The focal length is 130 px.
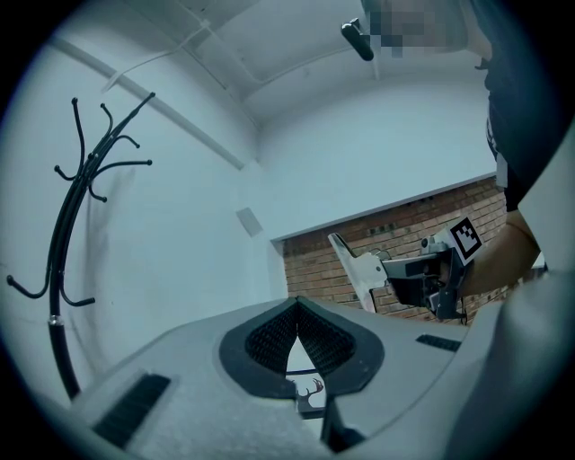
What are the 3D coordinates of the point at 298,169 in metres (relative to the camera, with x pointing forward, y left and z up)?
(1.118, -0.075, 0.526)

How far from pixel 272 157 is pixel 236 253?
3.365 ft

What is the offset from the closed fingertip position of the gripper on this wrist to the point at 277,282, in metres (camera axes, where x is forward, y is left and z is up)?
(0.871, 0.105, -0.344)

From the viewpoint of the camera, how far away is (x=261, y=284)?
93.0 cm

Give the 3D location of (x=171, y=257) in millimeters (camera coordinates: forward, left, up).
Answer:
(533, 581, -135)

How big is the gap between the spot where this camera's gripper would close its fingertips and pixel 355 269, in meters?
0.142

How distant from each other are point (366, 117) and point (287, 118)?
0.962 m

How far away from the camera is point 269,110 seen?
1.471 m

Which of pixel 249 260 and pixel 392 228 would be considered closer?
pixel 392 228

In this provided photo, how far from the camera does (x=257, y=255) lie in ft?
3.309

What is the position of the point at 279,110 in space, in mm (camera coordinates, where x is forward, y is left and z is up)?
(1486, 138, 1628)

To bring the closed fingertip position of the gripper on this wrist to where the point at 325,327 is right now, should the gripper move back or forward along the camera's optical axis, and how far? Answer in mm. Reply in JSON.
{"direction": "back", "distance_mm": 42}

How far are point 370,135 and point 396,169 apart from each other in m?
0.396

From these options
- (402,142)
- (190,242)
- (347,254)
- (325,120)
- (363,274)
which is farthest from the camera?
(325,120)

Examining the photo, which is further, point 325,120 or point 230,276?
point 325,120

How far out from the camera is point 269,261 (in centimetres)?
97.8

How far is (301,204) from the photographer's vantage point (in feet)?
3.336

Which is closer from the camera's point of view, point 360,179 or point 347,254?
point 347,254

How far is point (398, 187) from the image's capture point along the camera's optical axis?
72.5 cm

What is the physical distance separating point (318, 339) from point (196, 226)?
2.795 feet

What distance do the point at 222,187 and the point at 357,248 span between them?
109.4 cm

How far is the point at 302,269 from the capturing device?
103.5 cm

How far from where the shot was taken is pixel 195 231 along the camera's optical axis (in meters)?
0.691

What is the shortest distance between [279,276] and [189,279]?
2.091ft

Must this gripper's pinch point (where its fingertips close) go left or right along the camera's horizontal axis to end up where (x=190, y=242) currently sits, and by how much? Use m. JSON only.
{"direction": "left", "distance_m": 0.554}

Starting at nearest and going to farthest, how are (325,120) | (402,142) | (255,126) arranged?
(402,142) → (325,120) → (255,126)

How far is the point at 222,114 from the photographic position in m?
1.005
